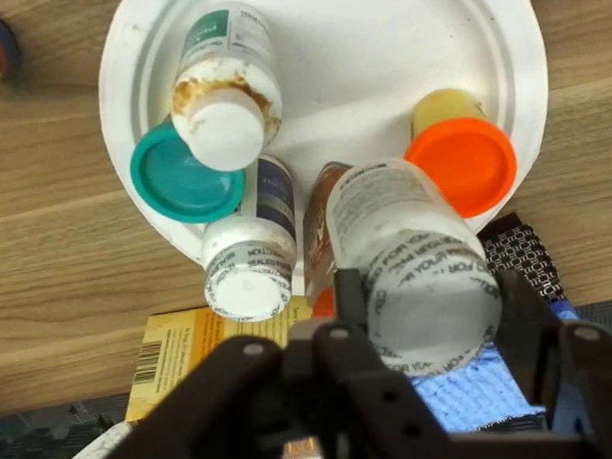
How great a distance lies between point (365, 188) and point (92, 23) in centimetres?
16.3

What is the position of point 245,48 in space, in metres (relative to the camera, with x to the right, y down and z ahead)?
(-0.023, -0.068, 0.218)

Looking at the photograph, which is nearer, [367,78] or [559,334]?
[559,334]

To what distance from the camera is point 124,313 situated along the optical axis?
388 millimetres

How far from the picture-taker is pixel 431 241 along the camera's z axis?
159 mm

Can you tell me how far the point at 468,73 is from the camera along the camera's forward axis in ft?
0.94

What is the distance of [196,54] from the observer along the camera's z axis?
214 mm

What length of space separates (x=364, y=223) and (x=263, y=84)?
70 millimetres

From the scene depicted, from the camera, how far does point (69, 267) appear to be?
0.36 meters

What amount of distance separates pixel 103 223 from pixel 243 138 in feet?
0.57

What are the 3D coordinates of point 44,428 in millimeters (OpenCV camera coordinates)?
(-304, 233, 682)

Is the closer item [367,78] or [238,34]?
[238,34]

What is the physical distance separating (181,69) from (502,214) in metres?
0.22

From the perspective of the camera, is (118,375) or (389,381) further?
(118,375)

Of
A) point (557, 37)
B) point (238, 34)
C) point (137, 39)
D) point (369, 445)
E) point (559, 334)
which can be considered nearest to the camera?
point (369, 445)

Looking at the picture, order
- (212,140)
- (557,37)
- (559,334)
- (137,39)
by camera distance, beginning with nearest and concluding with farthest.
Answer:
(559,334), (212,140), (137,39), (557,37)

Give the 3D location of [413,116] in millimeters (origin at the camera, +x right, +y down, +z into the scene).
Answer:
(55, -58, 292)

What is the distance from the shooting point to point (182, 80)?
0.21m

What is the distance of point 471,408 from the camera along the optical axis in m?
0.32

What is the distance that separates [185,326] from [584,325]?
28.6 centimetres

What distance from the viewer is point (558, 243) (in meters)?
0.36

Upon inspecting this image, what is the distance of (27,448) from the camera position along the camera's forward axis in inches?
26.33

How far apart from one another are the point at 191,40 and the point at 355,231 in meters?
0.11
